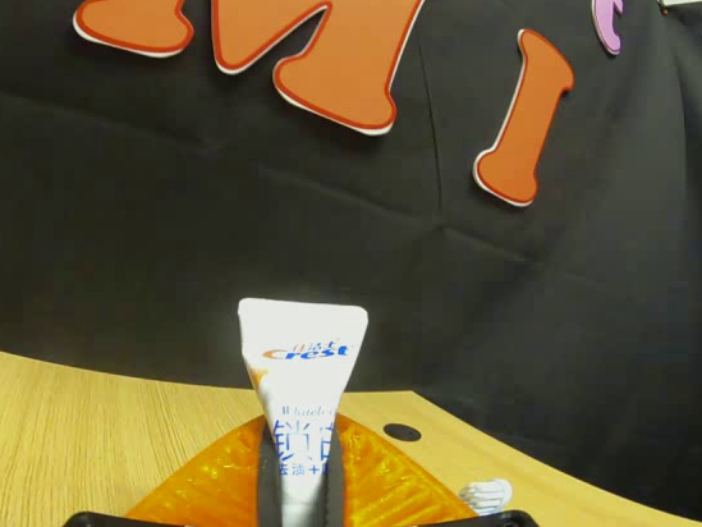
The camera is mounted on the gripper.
The toothpaste located at x=299, y=409 lies at roughly 11.6 cm from the camera.
The depth of the spot at pixel x=394, y=481 is 9.4 cm.
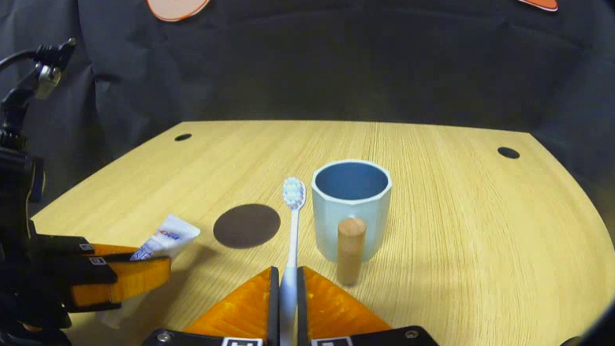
The spot at pixel x=152, y=318 lies at roughly 18.6 cm from the camera.
The depth of the spot at pixel x=274, y=191 is 38.7 cm.
